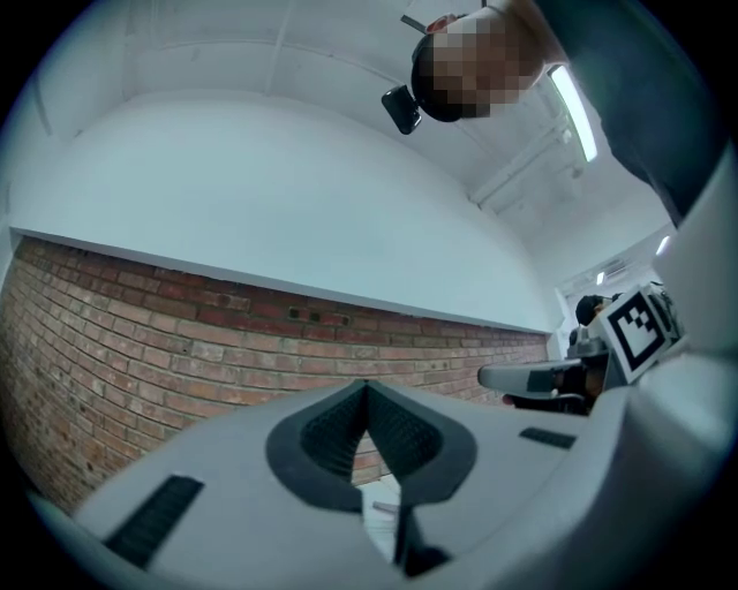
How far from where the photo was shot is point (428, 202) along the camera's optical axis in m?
1.061

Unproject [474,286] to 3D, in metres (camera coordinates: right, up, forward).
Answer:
(0.628, 0.052, 0.935)

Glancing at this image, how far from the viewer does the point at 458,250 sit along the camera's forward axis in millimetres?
994

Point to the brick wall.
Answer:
(173, 334)

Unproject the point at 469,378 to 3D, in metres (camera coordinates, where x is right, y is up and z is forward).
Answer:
(0.583, -0.478, 0.860)

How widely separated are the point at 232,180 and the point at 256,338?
591mm

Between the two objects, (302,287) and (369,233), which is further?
(369,233)

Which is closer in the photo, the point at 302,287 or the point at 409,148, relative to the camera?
the point at 302,287

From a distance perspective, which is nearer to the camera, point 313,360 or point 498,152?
point 313,360

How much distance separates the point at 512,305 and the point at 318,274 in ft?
4.767

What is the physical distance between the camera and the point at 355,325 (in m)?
0.673

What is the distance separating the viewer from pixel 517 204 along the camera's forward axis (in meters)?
1.971

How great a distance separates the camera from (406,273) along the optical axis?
0.697 metres

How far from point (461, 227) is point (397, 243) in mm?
771

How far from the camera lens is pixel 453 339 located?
0.895 meters

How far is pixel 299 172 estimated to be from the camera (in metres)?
0.642

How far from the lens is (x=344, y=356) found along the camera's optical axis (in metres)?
0.610

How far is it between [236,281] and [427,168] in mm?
1733
